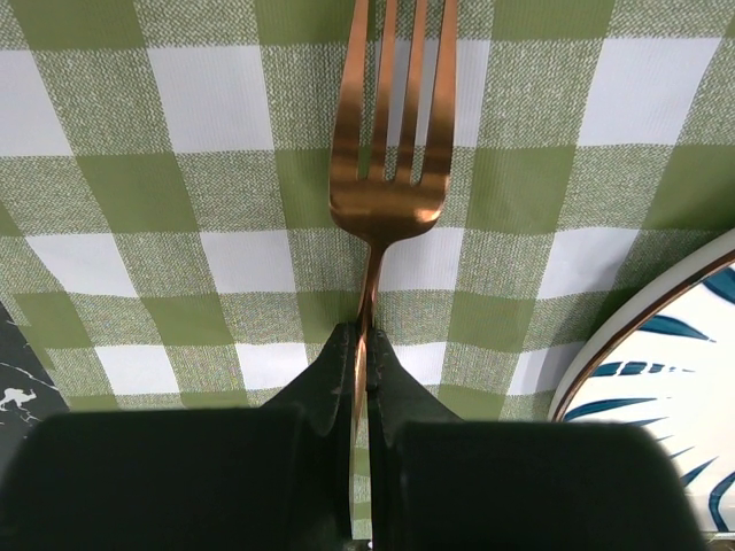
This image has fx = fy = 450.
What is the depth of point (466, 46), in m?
0.097
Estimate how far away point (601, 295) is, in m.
0.139
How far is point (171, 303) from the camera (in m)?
0.145
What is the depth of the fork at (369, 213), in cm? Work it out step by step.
Actual size: about 2.7 cm
Opposite edges: (330, 209), (435, 220)
Size in the image = sqrt((435 - 330)^2 + (220 - 209)^2) = 106 px
Distance = focal length * actual size / size in the image = 450 * 2.7 / 106 = 11.5 cm
